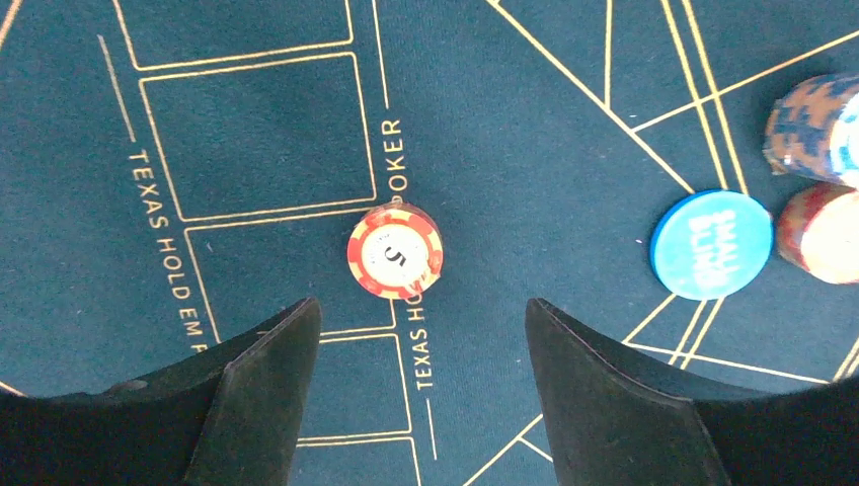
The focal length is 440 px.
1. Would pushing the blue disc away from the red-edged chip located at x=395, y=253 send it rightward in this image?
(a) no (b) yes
b
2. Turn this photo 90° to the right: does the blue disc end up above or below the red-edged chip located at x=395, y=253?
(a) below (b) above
a
